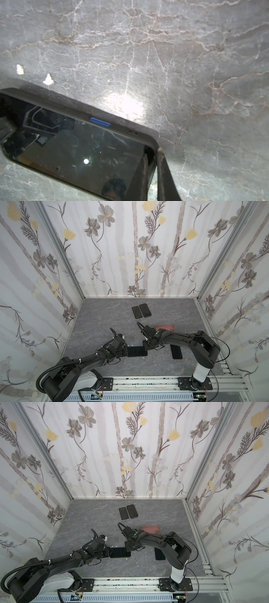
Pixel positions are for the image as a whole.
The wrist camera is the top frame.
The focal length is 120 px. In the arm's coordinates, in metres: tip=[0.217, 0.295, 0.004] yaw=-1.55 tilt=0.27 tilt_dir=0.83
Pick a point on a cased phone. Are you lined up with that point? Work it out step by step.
Cased phone: pixel (78, 142)
Spot straight below the gripper: (150, 158)
Error right in the image ≈ -0.062 m
Error up in the image ≈ 0.006 m
Image right, in the arm's axes = (cos(yaw), sin(yaw)) = (cos(-1.55), sin(-1.55)) = (0.021, -1.000)
Image up, in the arm's axes = (-sin(yaw), cos(yaw)) = (1.000, 0.021)
Move = error right × image right + error up × image up = -0.062 × (0.021, -1.000) + 0.006 × (1.000, 0.021) = (0.005, 0.062) m
New position = tip + move = (0.217, 0.295) + (0.005, 0.062) = (0.222, 0.357) m
Length of the move = √(0.005² + 0.062²) = 0.062 m
Lined up (within 0.02 m)? 0.062 ≥ 0.02, so no
